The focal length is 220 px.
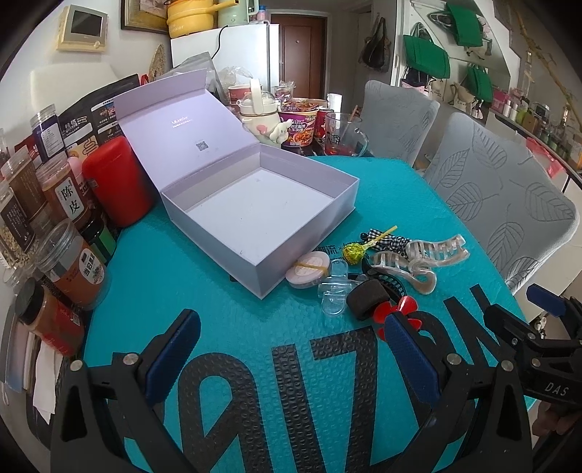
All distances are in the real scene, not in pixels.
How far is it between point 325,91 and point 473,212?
3727mm

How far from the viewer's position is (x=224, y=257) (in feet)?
0.81

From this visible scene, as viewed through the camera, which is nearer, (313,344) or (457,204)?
(313,344)

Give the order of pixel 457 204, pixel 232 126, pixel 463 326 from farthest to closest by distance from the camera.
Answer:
1. pixel 457 204
2. pixel 232 126
3. pixel 463 326

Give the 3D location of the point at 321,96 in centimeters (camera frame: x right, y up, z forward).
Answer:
(55.8, 263.1, 327.6)

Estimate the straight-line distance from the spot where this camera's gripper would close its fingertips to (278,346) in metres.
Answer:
0.10

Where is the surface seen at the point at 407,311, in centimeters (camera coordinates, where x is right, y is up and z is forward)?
(11.8, -6.6, 19.5)

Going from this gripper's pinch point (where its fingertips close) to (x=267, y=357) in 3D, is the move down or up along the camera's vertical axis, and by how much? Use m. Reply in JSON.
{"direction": "down", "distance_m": 0.074}

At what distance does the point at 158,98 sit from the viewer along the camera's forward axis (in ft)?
1.09

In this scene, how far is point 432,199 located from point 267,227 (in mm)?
327

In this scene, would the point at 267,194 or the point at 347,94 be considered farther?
the point at 347,94

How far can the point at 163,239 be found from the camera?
12.22 inches

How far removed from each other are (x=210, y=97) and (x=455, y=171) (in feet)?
2.04

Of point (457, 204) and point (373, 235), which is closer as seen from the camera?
point (373, 235)

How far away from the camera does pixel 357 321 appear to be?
225 mm

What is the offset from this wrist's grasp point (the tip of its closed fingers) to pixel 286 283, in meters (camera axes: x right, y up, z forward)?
(-0.004, -0.009, 0.130)

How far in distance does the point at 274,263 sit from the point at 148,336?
172 mm

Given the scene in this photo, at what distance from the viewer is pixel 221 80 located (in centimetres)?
58.5

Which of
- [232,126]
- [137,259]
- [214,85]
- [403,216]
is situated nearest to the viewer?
[137,259]

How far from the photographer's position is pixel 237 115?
0.41 meters

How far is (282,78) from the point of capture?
2973mm

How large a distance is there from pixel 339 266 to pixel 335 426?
172 mm

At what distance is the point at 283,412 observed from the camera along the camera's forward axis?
16.1cm

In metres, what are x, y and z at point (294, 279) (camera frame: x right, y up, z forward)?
(0.005, -0.036, 0.243)

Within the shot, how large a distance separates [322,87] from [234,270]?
4027 millimetres

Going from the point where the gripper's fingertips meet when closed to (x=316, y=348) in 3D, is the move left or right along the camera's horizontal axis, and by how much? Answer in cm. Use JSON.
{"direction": "right", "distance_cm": 2.7}

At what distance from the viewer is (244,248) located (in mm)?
295
